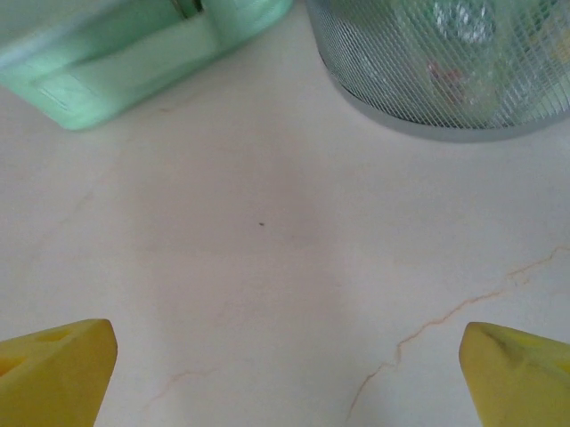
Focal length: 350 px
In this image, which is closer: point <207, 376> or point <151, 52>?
Point <207, 376>.
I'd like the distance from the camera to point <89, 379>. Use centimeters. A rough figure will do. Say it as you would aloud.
Eight centimetres.
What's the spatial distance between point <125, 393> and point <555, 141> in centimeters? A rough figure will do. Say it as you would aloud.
Thirty-one centimetres.
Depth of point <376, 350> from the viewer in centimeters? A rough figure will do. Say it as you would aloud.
Twenty centimetres.
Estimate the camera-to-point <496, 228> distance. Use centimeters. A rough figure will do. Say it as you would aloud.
Twenty centimetres.
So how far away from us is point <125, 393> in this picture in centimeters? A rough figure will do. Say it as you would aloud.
Twenty-three centimetres.
